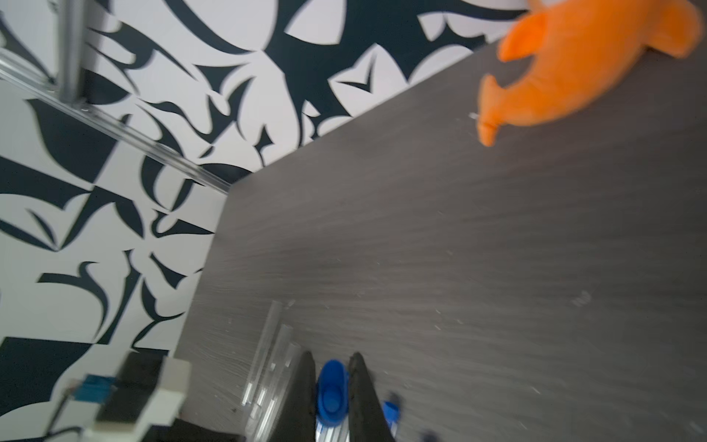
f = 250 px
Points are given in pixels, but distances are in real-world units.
est. distance point (x=538, y=64) to point (x=102, y=348) ... 91.6cm
distance from camera to point (x=102, y=348) ... 57.6cm
measured depth of point (x=538, y=64) ... 22.8cm
true distance point (x=179, y=315) to point (x=322, y=151) ... 59.1cm
true distance point (x=312, y=292) to point (x=347, y=309) ... 8.3cm
